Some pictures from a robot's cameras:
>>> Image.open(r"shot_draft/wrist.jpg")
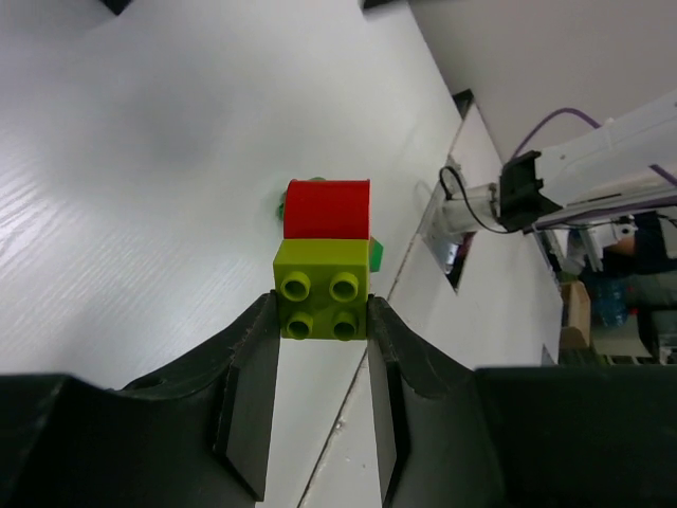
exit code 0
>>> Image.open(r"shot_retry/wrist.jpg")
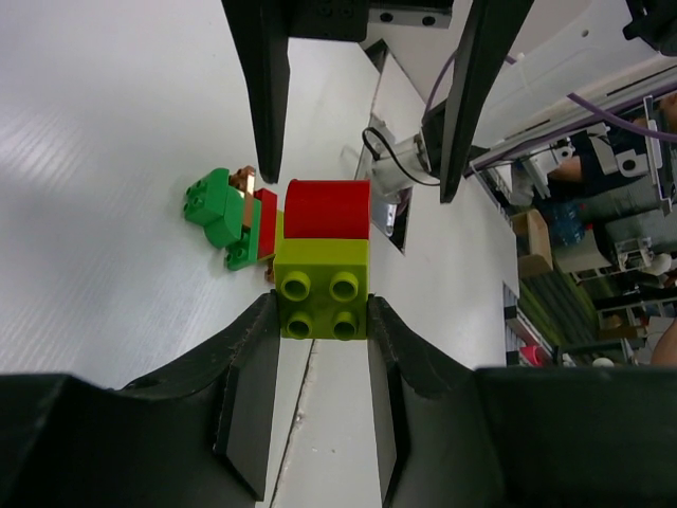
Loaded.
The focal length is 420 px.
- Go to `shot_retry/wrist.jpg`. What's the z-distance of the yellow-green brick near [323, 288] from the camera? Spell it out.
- Fourteen centimetres.
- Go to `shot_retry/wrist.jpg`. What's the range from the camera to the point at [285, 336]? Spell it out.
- Fifteen centimetres.
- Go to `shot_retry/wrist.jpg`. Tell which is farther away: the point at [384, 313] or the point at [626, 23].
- The point at [626, 23].
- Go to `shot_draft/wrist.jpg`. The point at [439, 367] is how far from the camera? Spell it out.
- Eight centimetres.
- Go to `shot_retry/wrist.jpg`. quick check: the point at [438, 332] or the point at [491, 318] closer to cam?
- The point at [438, 332].
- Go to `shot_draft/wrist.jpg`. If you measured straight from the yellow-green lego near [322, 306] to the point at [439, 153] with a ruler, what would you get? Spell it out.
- Fifty-nine centimetres.
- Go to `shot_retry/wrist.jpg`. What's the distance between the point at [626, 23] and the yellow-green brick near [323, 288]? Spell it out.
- Forty-one centimetres.
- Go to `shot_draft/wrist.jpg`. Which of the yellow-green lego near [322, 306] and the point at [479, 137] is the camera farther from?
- The point at [479, 137].
